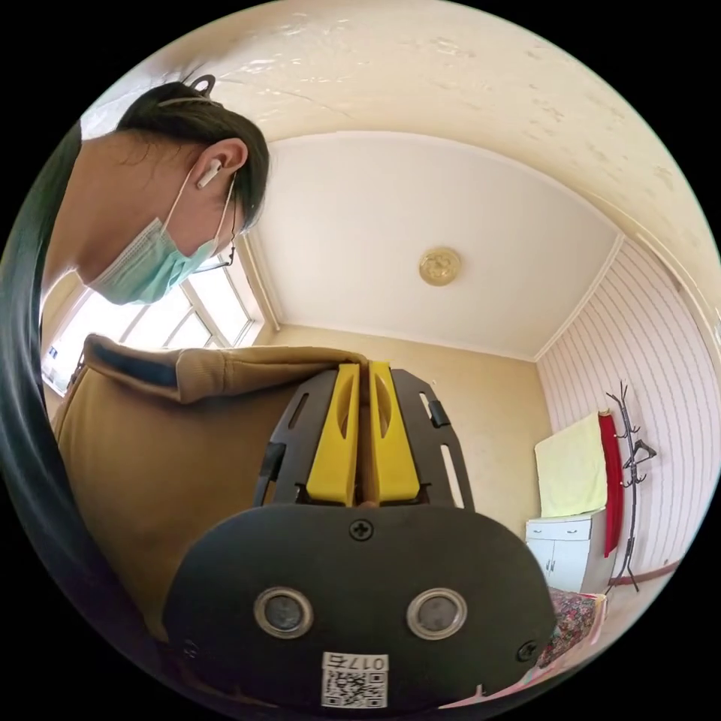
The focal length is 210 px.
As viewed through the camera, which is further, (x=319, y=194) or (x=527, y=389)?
(x=527, y=389)

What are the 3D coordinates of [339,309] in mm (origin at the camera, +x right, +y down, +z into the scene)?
(-290, -804, 2859)

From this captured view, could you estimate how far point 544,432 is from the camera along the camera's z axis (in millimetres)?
2067

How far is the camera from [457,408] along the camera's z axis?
7.829 ft

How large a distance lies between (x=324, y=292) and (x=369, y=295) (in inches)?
23.79

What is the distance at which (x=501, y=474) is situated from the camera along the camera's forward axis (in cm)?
190.3

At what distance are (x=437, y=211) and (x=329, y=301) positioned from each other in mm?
1769

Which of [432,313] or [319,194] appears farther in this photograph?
[432,313]

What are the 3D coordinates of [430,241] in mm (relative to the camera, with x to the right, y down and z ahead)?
(702, -1251, 1819)

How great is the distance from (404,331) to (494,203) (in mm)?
1957

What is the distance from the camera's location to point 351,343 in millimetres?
3033

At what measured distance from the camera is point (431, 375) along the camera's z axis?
2.655 metres

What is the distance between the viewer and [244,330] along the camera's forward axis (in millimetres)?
2855

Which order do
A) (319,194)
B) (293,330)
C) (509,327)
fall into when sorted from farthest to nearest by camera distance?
(293,330) → (509,327) → (319,194)

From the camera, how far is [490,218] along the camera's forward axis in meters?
1.434

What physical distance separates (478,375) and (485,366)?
208mm

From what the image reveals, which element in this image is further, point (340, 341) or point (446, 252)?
point (340, 341)

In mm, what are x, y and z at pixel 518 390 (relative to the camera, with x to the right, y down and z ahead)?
(2200, 325, 2431)

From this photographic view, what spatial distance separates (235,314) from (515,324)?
12.538 feet

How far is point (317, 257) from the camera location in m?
2.271

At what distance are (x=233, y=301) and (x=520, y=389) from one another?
13.706 feet

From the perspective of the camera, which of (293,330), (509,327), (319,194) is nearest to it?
(319,194)

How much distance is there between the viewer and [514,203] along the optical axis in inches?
48.07
